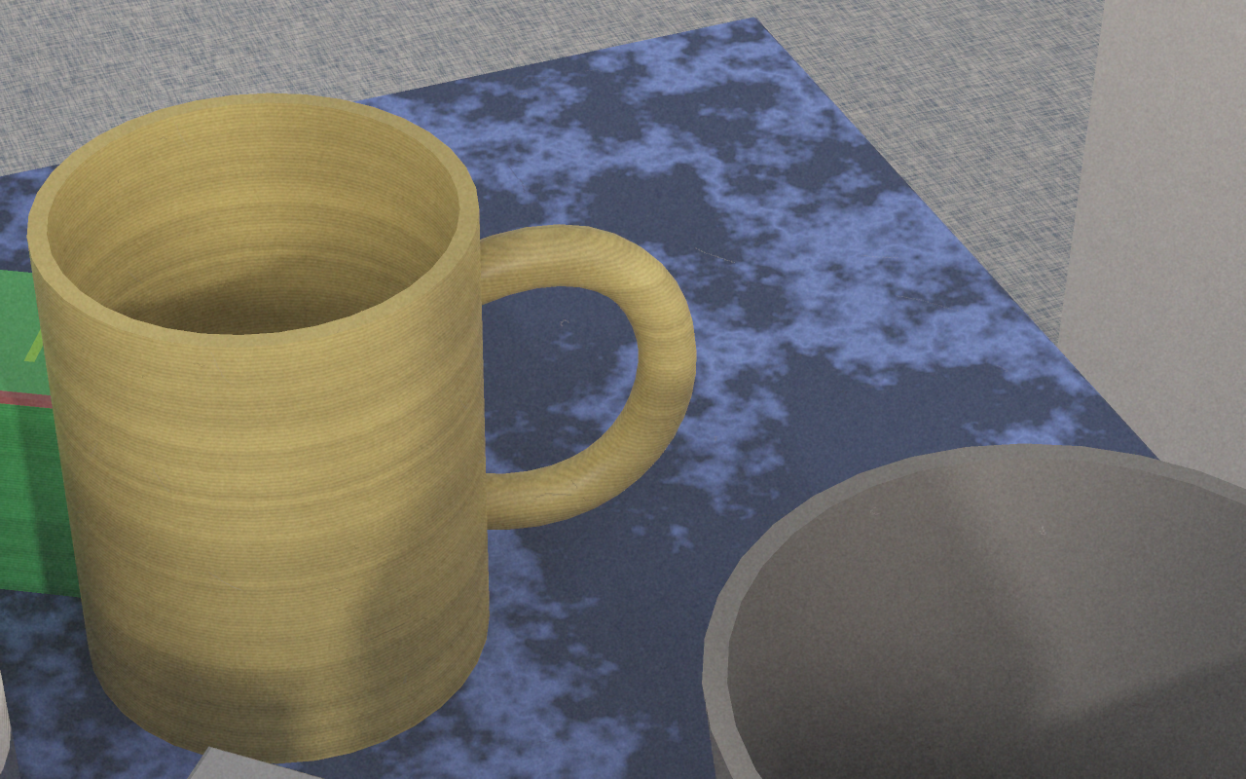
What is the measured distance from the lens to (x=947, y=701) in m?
0.38

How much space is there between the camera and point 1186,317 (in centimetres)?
145.0

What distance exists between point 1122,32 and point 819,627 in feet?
3.53

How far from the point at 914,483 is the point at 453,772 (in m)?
0.12

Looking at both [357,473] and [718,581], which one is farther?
[718,581]

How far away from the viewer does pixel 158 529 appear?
0.42 meters

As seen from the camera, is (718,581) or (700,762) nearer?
(700,762)

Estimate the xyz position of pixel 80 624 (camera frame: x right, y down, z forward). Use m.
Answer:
(-0.094, 0.041, 0.473)

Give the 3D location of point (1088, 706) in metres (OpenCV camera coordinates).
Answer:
(0.064, 0.044, 0.375)

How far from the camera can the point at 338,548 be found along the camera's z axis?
42.2cm

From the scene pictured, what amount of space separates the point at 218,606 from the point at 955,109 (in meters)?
1.53

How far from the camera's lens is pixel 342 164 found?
45.2 cm

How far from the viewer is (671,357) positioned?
45.1cm

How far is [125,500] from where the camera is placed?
421 millimetres

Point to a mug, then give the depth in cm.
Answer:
(309, 452), 40.9 cm

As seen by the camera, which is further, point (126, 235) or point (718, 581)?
point (718, 581)

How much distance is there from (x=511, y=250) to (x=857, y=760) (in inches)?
4.23

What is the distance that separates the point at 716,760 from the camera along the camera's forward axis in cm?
31.9
